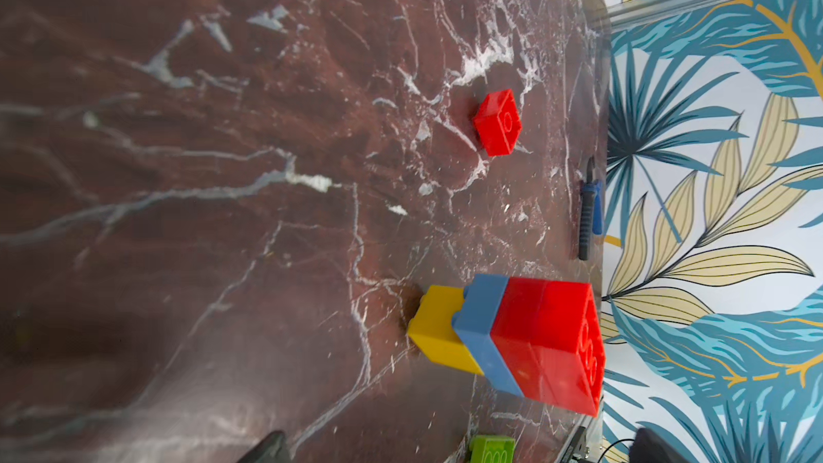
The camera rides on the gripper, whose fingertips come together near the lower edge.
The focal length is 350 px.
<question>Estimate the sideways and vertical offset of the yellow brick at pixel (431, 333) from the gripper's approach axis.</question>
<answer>Left: 15 mm / down: 35 mm</answer>
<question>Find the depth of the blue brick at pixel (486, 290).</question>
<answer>~170 mm</answer>
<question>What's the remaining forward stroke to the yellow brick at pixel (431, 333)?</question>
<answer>~85 mm</answer>
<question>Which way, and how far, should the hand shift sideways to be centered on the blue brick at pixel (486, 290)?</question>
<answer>Right: 13 mm</answer>
